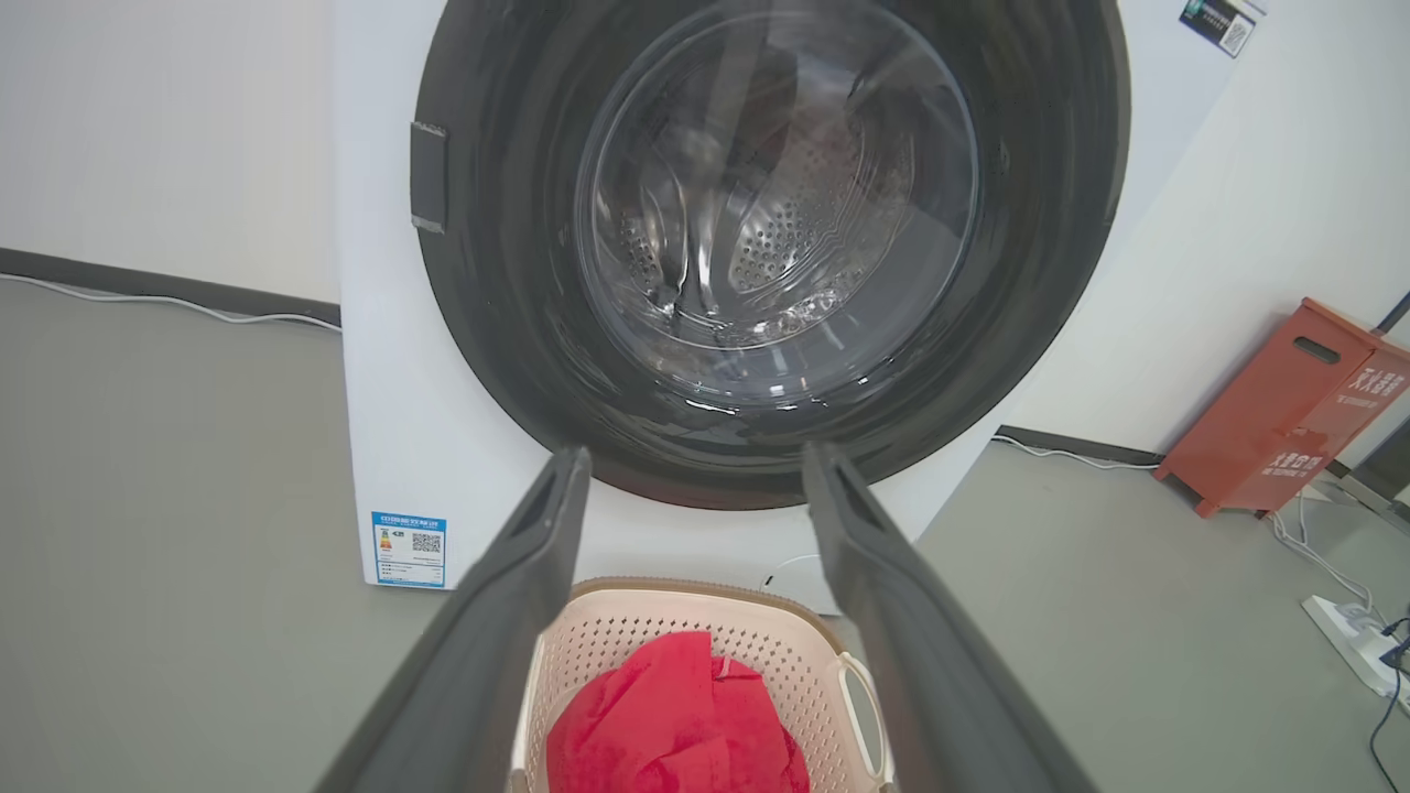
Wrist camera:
Prompt: The blue-bordered label at <409, 538> width?
Response: Approximately 0.066m

Prompt: Compare the red box at <1294, 436> with the basket at <771, 634>: which one is closer to the camera?
Response: The basket

